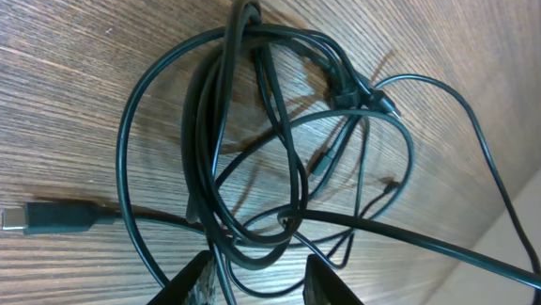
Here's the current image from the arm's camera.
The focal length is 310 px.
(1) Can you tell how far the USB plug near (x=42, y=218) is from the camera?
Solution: 114 millimetres
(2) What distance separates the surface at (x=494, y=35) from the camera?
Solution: 262 millimetres
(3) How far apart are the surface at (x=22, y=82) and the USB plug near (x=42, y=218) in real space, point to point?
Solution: 51 millimetres
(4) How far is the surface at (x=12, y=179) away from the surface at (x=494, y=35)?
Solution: 341 millimetres
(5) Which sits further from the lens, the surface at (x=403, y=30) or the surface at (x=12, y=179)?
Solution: The surface at (x=403, y=30)
